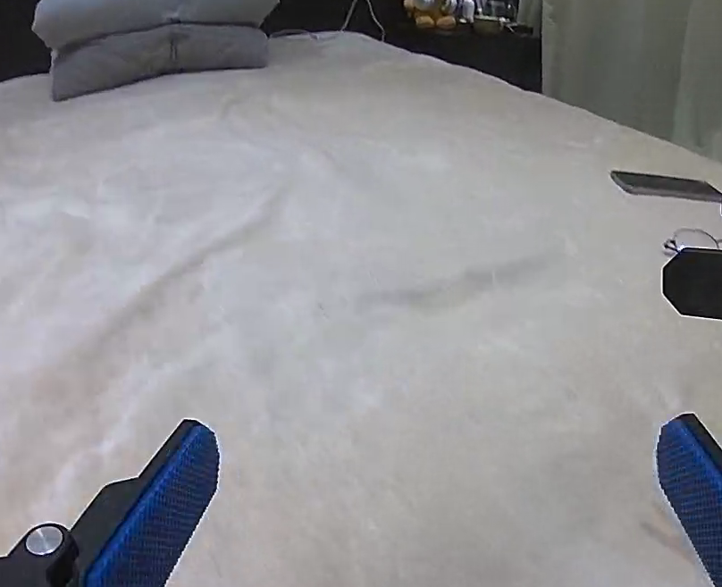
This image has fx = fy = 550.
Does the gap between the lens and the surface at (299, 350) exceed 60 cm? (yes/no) No
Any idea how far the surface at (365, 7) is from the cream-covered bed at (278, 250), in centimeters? 175.9 cm
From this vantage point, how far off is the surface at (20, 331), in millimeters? 383 mm
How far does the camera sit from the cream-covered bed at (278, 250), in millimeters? 486 mm
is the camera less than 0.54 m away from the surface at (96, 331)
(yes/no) Yes
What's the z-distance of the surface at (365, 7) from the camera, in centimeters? 190.1 cm
